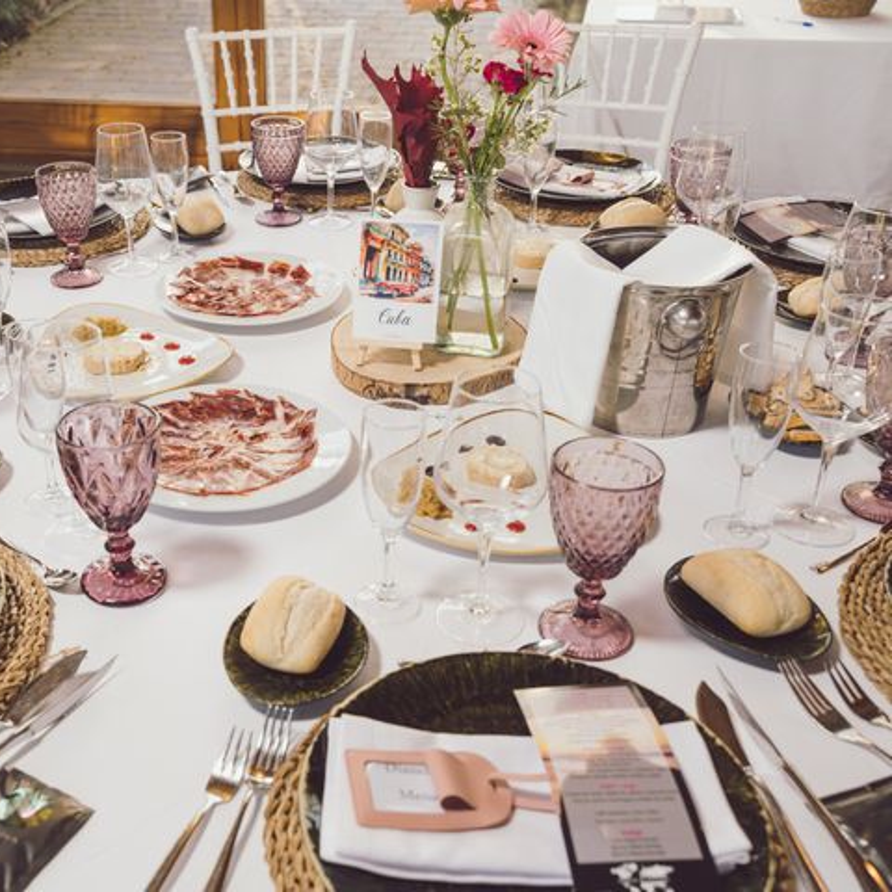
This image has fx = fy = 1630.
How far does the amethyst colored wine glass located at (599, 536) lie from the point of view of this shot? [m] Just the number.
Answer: 1.087
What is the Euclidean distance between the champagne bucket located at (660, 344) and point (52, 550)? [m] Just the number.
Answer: 0.511
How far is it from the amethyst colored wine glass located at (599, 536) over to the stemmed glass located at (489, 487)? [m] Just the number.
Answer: 0.093
